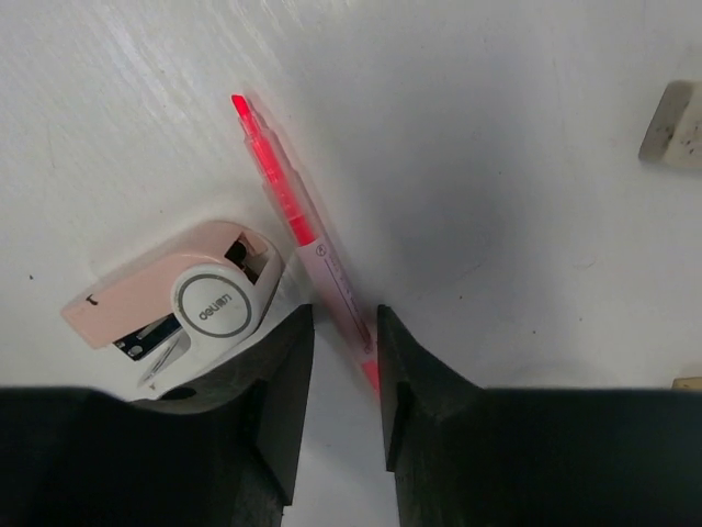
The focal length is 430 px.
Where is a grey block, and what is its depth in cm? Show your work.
Pixel: (671, 123)
Opposite edges: (670, 82), (670, 167)
Size in the image = 167 - 82 = 85 px
Actual size ≈ 2.2 cm
Distance from the camera = focal length · actual size / size in the image = 430 · 2.2 / 85 = 11.1 cm
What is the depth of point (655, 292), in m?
0.141
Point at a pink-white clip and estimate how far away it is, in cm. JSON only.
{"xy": [176, 307], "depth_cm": 12.0}
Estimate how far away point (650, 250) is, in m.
0.134
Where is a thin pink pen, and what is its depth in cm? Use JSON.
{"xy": [294, 214], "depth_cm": 12.9}
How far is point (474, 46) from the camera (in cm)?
10.9
